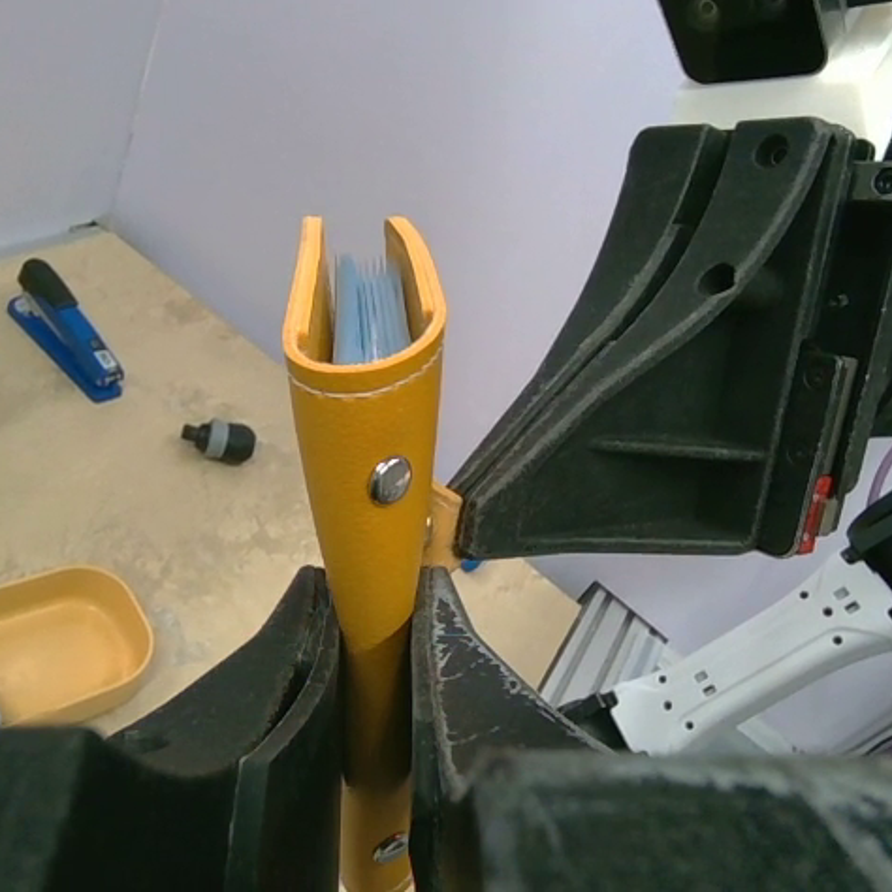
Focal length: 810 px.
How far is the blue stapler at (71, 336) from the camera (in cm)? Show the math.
Physical span ≈ 14.6 cm
Edges: (19, 278), (121, 391)
Apparent span = √((121 − 19)² + (391 − 278)²) = 152 px
Depth = focal length × physical span ÷ apparent span = 810 × 14.6 ÷ 152 = 77.8 cm
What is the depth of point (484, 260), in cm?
79.7
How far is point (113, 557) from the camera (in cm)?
65.4
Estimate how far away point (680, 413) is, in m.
0.188
